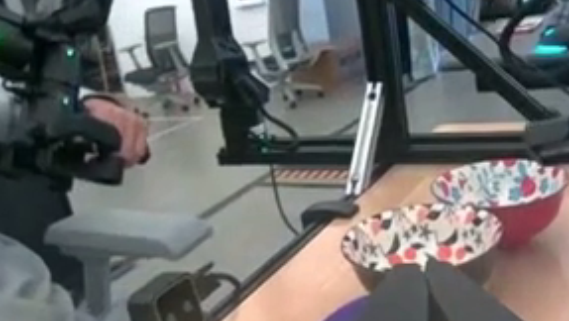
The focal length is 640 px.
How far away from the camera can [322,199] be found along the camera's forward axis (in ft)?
2.510

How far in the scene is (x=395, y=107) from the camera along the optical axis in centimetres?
80.0

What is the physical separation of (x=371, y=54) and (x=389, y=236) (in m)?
0.328

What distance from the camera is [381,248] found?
50.9cm

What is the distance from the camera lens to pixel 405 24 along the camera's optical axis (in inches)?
31.47

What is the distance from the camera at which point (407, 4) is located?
0.749 metres

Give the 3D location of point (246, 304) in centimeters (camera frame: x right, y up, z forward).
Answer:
(-3.0, -11.9, 53.7)

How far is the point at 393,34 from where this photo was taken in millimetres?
769

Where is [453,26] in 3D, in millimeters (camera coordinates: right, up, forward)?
(201, 159, 751)

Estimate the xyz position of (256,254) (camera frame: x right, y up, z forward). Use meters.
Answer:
(-0.025, -0.091, 0.631)

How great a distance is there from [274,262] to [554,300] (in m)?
0.256

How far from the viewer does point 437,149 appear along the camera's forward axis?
0.794 metres

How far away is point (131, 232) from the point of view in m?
0.844

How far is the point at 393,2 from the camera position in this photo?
2.508ft
